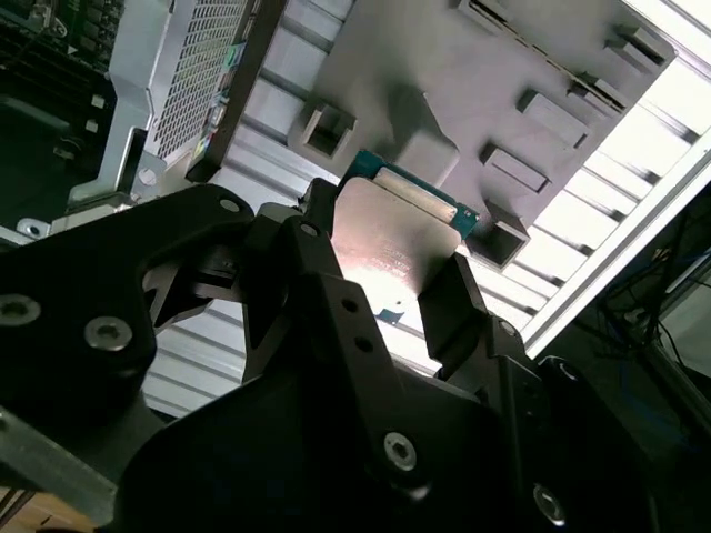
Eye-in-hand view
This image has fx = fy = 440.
- Can you see whether pixel (x=224, y=229) or pixel (x=139, y=433) is farther from the camera? Use a full sentence.
- In terms of distance to the camera, between pixel (x=224, y=229) and pixel (x=139, y=433) the larger belongs to pixel (x=224, y=229).
- How much larger is the depth of pixel (x=671, y=310) than that of pixel (x=523, y=408)? Use a full sentence.
- Taking pixel (x=523, y=408) as the reference, pixel (x=671, y=310) is farther away by 118 cm.
- Which sits further from the lens, pixel (x=446, y=93) or pixel (x=194, y=190)? Use a full sentence.
- Comparing pixel (x=194, y=190) with pixel (x=446, y=93), the object at greater depth is pixel (x=446, y=93).
